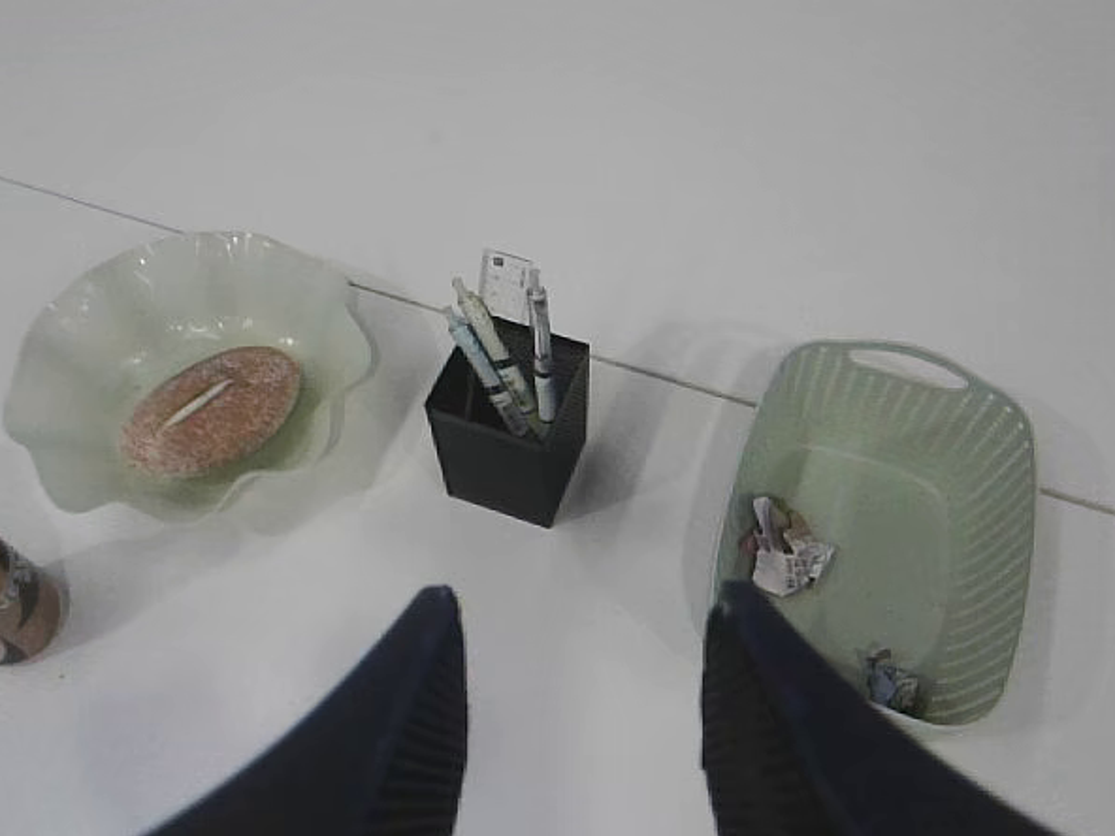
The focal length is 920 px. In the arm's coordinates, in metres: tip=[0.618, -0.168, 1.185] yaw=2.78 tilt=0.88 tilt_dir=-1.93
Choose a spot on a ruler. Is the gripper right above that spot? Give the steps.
Ruler: pixel (503, 287)
Where the gripper would land: (570, 803)
Offset right in the picture ≈ -0.036 m
Offset up in the picture ≈ 0.263 m
Picture right, in the arm's axes = (cos(yaw), sin(yaw)) = (cos(2.78), sin(2.78)) = (-0.935, 0.354)
Picture up, in the arm's axes = (-sin(yaw), cos(yaw)) = (-0.354, -0.935)
Move = offset right × picture right + offset up × picture up = -0.036 × (-0.935, 0.354) + 0.263 × (-0.354, -0.935) = (-0.059, -0.259) m
Goal = tip + move = (0.618, -0.168) + (-0.059, -0.259) = (0.559, -0.427) m
Length of the move = √((-0.059)² + (-0.259)²) = 0.266 m
Lined up (within 0.02 m)? 0.266 ≥ 0.02, so no
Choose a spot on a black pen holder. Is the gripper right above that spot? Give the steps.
Black pen holder: pixel (507, 437)
Where the gripper would land: (570, 803)
Offset right in the picture ≈ -0.033 m
Offset up in the picture ≈ 0.176 m
Picture right, in the arm's axes = (cos(yaw), sin(yaw)) = (cos(2.78), sin(2.78)) = (-0.935, 0.354)
Picture up, in the arm's axes = (-sin(yaw), cos(yaw)) = (-0.354, -0.935)
Move = offset right × picture right + offset up × picture up = -0.033 × (-0.935, 0.354) + 0.176 × (-0.354, -0.935) = (-0.031, -0.176) m
Goal = tip + move = (0.618, -0.168) + (-0.031, -0.176) = (0.587, -0.344) m
Length of the move = √((-0.031)² + (-0.176)²) = 0.179 m
Lined up (within 0.02 m)? 0.179 ≥ 0.02, so no
